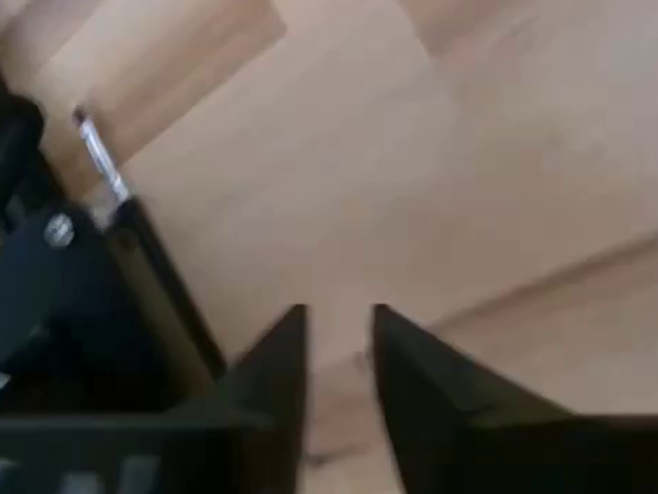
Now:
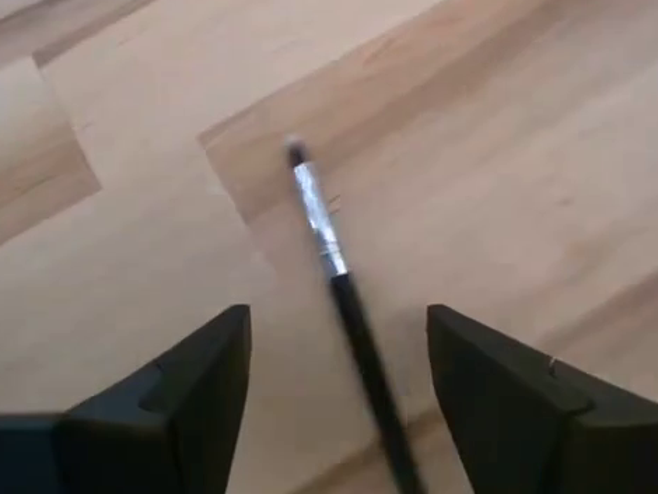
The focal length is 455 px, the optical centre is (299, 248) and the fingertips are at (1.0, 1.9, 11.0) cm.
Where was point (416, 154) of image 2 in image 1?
out of view
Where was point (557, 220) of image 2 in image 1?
out of view
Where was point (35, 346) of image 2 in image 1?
[253, 183]
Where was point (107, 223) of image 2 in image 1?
[295, 66]
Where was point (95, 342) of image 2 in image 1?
[299, 179]
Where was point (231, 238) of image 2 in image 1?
[414, 73]
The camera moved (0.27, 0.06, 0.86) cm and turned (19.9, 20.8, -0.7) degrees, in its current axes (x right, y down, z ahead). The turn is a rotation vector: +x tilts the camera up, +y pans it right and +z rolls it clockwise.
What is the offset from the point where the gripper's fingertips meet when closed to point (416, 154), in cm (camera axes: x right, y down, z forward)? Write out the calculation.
In image 1: out of view, so can't triangulate
Depth by eye ≈ 12.4 cm
Right of the camera = (x - centre x) * depth / focal length = (416 - 299) * 12.4 / 455 = 3.2 cm
Down from the camera = (y - centre y) * depth / focal length = (154 - 248) * 12.4 / 455 = -2.6 cm
Offset = (right, down, depth) - fingertips = (3.2, -2.6, 12.4) - (1.0, 1.9, 11.0) = (2.2, -4.5, 1.4) cm
Is that point where the fingertips would close? no
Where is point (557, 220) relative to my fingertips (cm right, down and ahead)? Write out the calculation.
In image 1: out of view, so can't triangulate
Depth by eye ≈ 12.2 cm
Right of the camera = (x - centre x) * depth / focal length = (557 - 299) * 12.2 / 455 = 6.9 cm
Down from the camera = (y - centre y) * depth / focal length = (220 - 248) * 12.2 / 455 = -0.8 cm
Offset = (right, down, depth) - fingertips = (6.9, -0.8, 12.2) - (1.0, 1.9, 11.0) = (5.9, -2.7, 1.2) cm
Is that point where the fingertips would close? no
